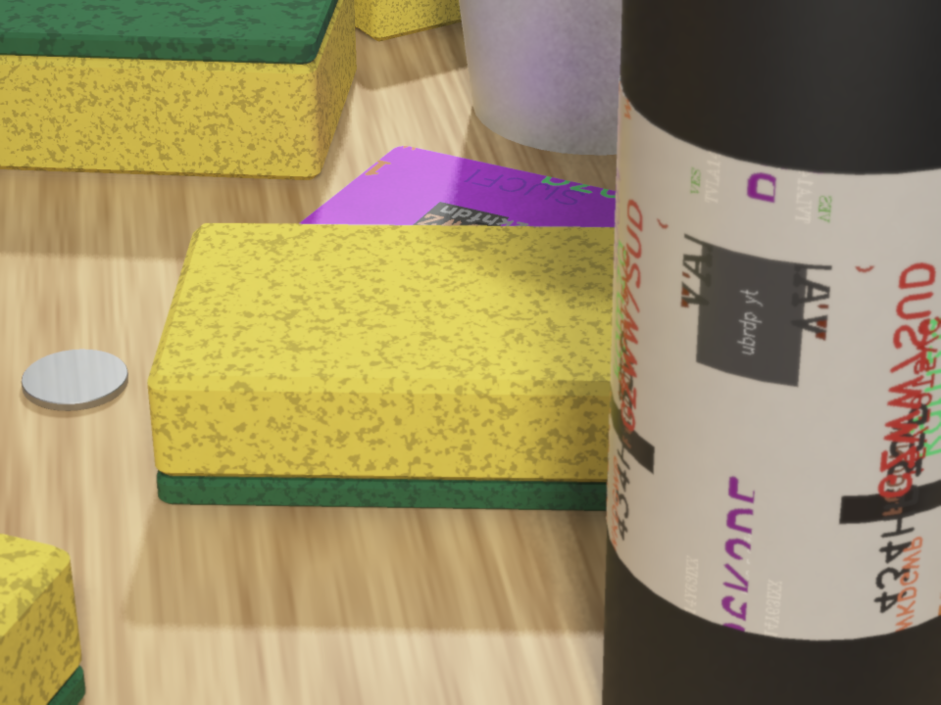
### What's the camera's distance to the coin at pixel <74, 380>?
1: 46.5 cm
2: 91.0 cm
3: 23.8 cm
1

### From this vantage point, how far off is the surface at <915, 442>?
1: 64.1 cm
2: 31.2 cm
2

### The surface at <647, 112> and the sponge at pixel <387, 367>: which of them is farther from the lens?
1: the surface at <647, 112>
2: the sponge at pixel <387, 367>
2

